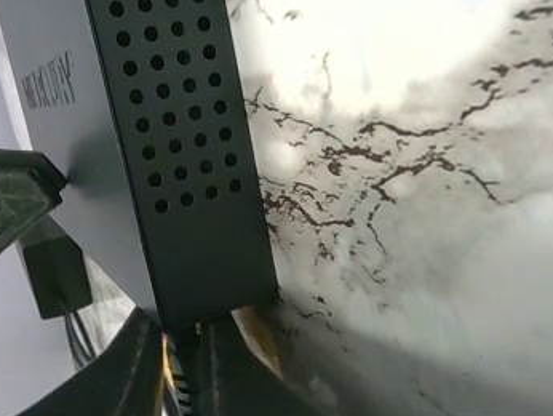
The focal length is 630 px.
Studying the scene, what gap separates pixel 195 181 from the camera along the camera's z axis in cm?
11.5

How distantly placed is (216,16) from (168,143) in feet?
0.079

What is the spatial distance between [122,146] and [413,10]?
0.057 metres

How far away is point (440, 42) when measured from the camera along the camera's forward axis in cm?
7.0

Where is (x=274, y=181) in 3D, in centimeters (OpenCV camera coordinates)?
(-0.1, -0.5, 11.5)

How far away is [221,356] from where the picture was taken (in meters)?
0.103

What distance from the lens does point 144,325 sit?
12.0 cm

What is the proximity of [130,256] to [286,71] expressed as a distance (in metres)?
0.049

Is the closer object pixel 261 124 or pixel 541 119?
pixel 541 119

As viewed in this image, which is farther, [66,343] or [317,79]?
[66,343]

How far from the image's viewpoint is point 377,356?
3.90 inches

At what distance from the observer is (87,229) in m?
0.163

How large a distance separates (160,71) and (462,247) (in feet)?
0.200

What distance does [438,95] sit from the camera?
72 mm

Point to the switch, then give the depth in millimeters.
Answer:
(160,84), 110 millimeters

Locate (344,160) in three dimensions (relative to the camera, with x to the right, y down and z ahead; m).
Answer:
(0.010, -0.007, 0.093)

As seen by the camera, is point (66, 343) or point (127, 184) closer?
point (127, 184)

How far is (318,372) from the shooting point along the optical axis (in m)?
0.119
